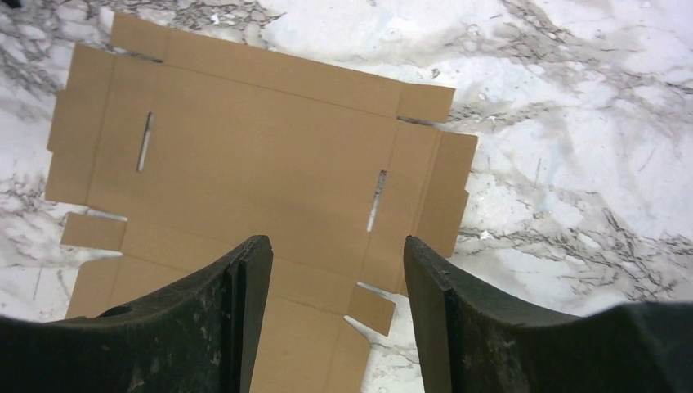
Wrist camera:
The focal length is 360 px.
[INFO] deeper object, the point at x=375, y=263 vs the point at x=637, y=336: point at x=375, y=263
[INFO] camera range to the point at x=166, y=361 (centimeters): 7
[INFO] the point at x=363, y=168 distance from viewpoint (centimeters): 28
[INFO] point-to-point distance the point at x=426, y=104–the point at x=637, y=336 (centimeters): 26
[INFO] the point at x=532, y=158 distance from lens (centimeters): 28
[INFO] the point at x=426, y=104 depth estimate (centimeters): 28
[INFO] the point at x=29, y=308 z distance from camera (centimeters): 30
